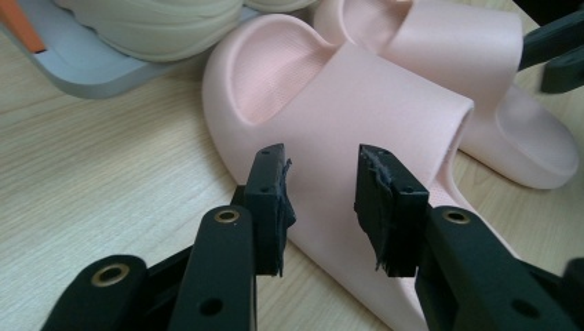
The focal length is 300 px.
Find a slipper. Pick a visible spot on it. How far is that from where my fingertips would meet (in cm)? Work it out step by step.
Where the fingertips would meet: at (318, 170), depth ~ 11.2 cm
Slipper: at (303, 93), depth ~ 14.6 cm
Ahead = object depth - fingertip depth = 14.6 - 11.2 = 3.4 cm
Right of the fingertips ~ -0.4 cm
Down from the fingertips ~ -3.7 cm
Total distance = sqrt(ahead**2 + right**2 + down**2) = sqrt(3.4**2 + (-0.4)**2 + (-3.7)**2) = 5.0 cm
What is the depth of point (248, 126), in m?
0.147
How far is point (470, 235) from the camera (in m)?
0.067
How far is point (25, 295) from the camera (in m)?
0.119
